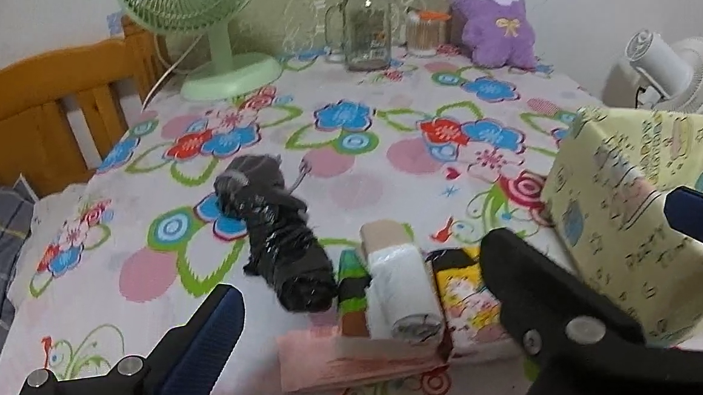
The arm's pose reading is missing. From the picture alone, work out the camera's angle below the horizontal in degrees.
39
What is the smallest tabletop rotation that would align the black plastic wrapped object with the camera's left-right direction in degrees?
62
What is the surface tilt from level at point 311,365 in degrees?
7
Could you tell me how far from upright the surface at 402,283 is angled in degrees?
81
